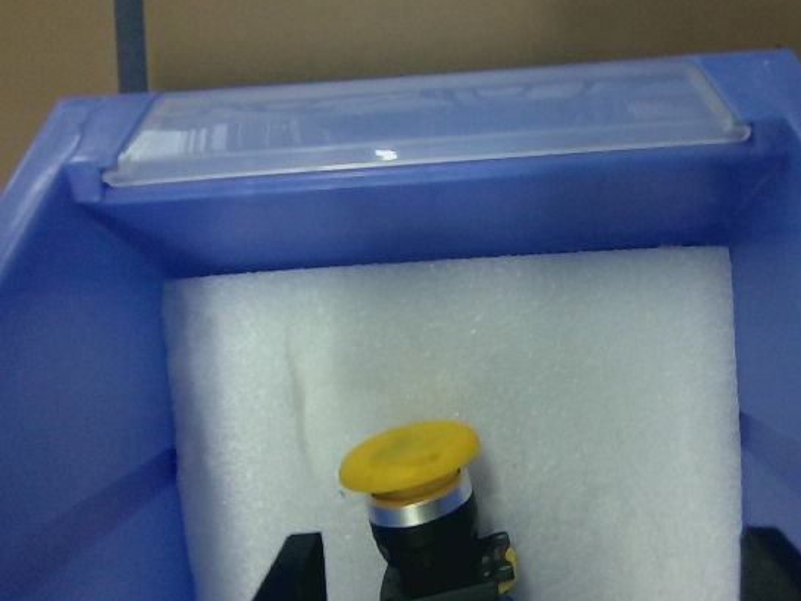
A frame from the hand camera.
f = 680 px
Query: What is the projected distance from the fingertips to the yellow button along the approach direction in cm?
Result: It's 2.3 cm.
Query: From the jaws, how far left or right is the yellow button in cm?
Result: 2.8 cm left to line up with the yellow button.
